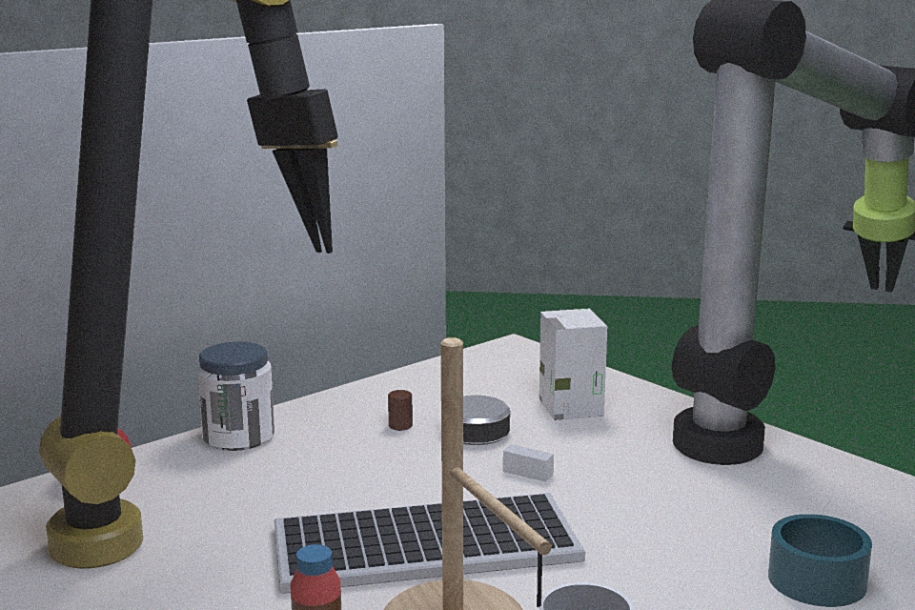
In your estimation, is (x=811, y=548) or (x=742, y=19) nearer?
(x=811, y=548)

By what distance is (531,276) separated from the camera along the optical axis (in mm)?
4472

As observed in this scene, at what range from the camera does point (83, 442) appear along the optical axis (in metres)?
1.121

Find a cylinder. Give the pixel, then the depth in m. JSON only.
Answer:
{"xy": [400, 410], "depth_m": 1.465}

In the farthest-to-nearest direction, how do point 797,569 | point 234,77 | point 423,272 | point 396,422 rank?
point 423,272, point 234,77, point 396,422, point 797,569

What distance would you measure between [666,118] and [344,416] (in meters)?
2.979

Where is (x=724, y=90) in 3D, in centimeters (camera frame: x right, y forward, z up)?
(29.3, 127.9, 23.6)

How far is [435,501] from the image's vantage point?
50.80 inches

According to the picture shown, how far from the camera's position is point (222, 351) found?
1.426 m

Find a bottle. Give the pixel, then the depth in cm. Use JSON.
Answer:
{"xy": [315, 580], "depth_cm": 99.0}

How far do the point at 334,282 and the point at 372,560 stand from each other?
73.0 cm

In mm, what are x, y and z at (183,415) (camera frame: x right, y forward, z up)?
(-394, 1676, -158)

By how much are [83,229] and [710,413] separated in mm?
739

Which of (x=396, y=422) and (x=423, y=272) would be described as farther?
(x=423, y=272)

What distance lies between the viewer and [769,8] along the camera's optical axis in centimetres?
122.8

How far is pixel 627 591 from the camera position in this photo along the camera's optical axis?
43.85 inches

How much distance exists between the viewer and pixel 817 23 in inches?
160.53

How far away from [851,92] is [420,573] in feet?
2.465

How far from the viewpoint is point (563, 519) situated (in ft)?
4.004
